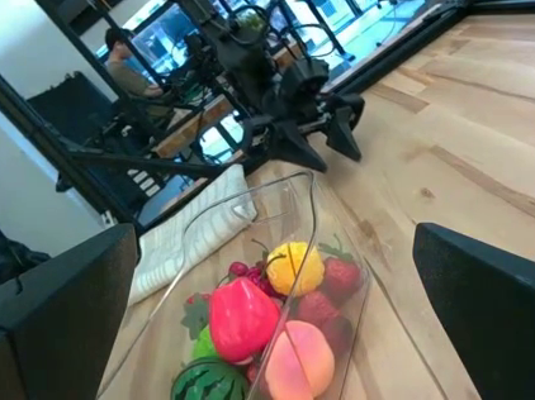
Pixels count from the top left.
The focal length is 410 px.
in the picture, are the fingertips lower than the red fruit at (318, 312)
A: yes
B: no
B
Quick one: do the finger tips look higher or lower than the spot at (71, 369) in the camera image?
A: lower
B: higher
B
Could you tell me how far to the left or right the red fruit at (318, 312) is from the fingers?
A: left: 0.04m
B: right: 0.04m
B
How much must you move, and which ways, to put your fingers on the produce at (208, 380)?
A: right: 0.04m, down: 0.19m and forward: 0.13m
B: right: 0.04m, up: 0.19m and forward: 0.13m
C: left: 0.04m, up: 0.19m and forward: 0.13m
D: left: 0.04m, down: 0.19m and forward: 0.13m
D
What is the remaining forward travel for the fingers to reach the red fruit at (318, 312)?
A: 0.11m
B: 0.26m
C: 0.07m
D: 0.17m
D
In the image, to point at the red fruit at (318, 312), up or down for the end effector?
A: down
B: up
A
